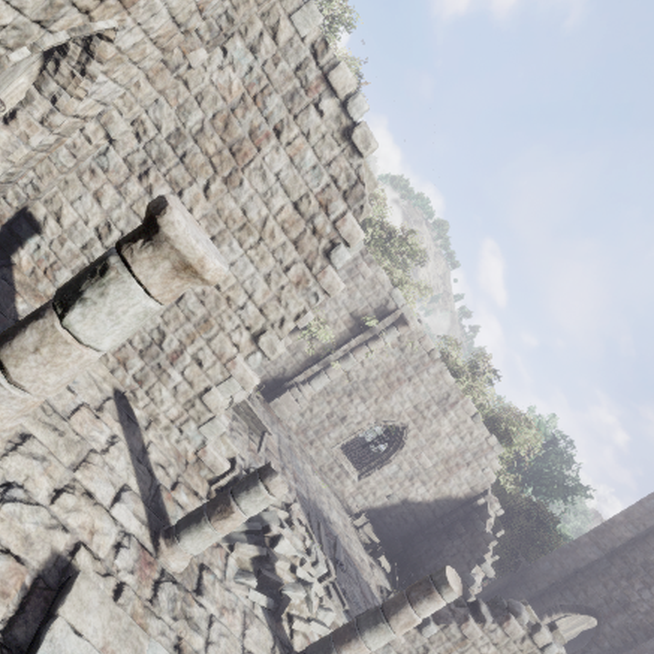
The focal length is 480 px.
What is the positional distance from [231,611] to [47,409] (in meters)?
4.53

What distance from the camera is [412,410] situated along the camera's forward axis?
21.0m

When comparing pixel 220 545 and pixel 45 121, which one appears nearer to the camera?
pixel 45 121

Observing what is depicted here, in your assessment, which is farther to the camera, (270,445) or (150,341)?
(270,445)

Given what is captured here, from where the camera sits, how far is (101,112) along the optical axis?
25.8 ft

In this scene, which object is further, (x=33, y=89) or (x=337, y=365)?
(x=337, y=365)

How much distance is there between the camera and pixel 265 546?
9649mm

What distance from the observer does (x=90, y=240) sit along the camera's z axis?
28.0 feet

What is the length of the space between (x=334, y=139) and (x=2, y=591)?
27.0 feet

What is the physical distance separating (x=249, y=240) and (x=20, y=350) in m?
6.55

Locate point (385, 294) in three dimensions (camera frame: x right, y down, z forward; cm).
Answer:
(222, -127, 1959)

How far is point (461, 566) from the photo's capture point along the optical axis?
1990cm

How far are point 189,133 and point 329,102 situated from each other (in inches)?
101

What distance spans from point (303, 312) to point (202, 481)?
4.23 m

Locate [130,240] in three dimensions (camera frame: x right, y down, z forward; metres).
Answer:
(-1.17, -0.51, 2.75)

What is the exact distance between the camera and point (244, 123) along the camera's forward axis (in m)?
8.62

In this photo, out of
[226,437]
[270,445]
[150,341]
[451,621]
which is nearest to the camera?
[150,341]

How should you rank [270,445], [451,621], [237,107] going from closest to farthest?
[237,107], [451,621], [270,445]

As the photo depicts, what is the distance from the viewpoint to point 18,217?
8.25 m

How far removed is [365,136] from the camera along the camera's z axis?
882cm

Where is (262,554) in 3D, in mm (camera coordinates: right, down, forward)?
(-1298, 4520, 9211)

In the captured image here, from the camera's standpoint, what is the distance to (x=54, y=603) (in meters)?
4.68

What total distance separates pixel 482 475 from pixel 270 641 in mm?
16142
